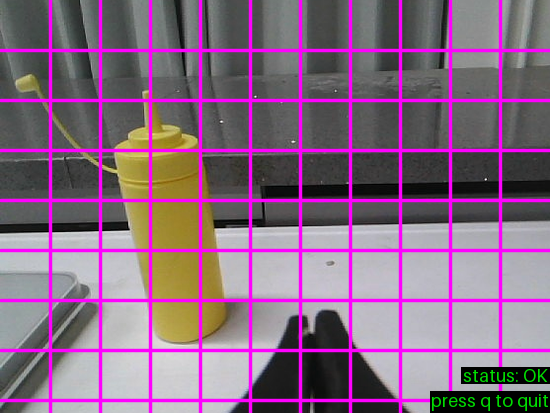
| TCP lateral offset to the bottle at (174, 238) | Left 4.2 inches. |
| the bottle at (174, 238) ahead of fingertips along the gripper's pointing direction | 9.2 inches. |
